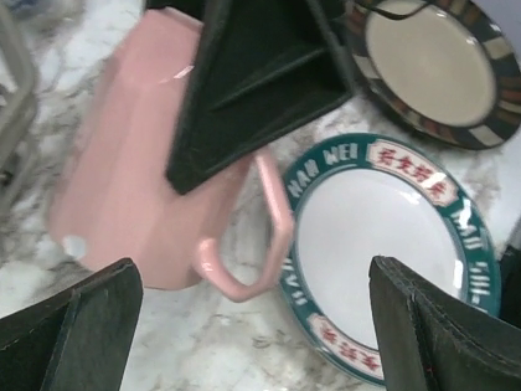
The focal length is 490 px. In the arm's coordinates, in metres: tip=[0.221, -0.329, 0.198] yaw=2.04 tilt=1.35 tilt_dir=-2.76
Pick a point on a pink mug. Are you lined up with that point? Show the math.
Pink mug: pixel (117, 207)
Spot straight below the gripper: (159, 360)
Gap right in the image: about -0.041 m
Gap up in the image: about 0.039 m
Image right, in the arm's axes = (cos(yaw), sin(yaw)) = (cos(2.04), sin(2.04)) = (-0.452, 0.892)
Image up, in the arm's axes = (-sin(yaw), cos(yaw)) = (-0.892, -0.452)
Move = gap right * image right + gap up * image up = -0.041 * (-0.452, 0.892) + 0.039 * (-0.892, -0.452) = (-0.016, -0.054) m
Target = tip + move = (0.221, -0.329) + (-0.016, -0.054) = (0.205, -0.383) m
Length of the move = sqrt((-0.016)^2 + (-0.054)^2) = 0.056 m
Lined up (within 0.02 m)? 0.056 >= 0.02, so no
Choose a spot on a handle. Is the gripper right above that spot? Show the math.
Handle: pixel (211, 268)
Spot straight below the gripper: (159, 360)
Gap right in the image: about 0.004 m
Gap up in the image: about 0.023 m
Image right, in the arm's axes = (cos(yaw), sin(yaw)) = (cos(2.04), sin(2.04)) = (-0.452, 0.892)
Image up, in the arm's axes = (-sin(yaw), cos(yaw)) = (-0.892, -0.452)
Move = gap right * image right + gap up * image up = 0.004 * (-0.452, 0.892) + 0.023 * (-0.892, -0.452) = (-0.022, -0.007) m
Target = tip + move = (0.221, -0.329) + (-0.022, -0.007) = (0.199, -0.336) m
Length of the move = sqrt((-0.022)^2 + (-0.007)^2) = 0.023 m
Lined up (within 0.02 m)? 0.023 >= 0.02, so no
